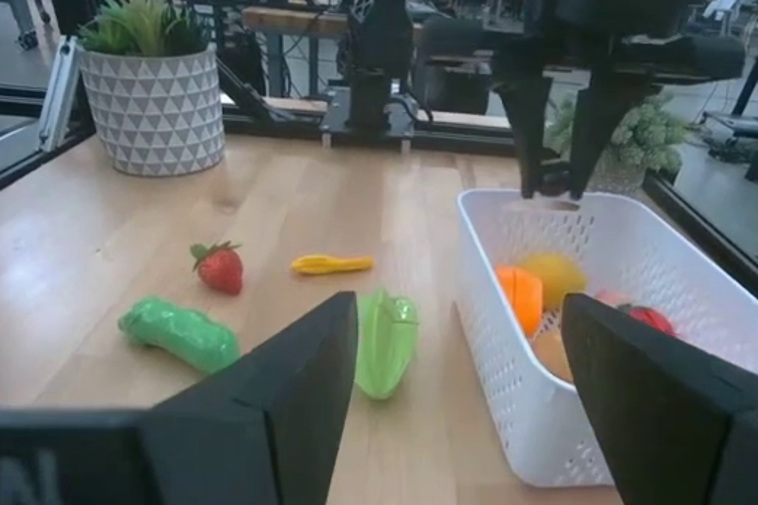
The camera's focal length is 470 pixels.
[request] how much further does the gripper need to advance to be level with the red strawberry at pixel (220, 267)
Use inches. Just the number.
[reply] 8.8
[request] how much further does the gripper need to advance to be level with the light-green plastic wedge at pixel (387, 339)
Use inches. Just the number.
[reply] 6.0
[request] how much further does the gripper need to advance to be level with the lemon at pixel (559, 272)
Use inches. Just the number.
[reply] 8.8
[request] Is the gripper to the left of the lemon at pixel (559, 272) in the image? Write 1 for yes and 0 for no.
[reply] 1
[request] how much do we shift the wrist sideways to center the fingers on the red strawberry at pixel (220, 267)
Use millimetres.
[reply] left 149
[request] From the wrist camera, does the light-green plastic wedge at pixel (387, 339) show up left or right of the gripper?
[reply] left
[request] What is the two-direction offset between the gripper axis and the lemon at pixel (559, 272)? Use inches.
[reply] right 4.0 and down 3.5
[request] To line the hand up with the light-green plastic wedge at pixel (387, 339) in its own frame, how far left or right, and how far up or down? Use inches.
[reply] left 0.9 and down 4.0
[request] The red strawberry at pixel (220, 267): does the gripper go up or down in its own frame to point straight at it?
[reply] down
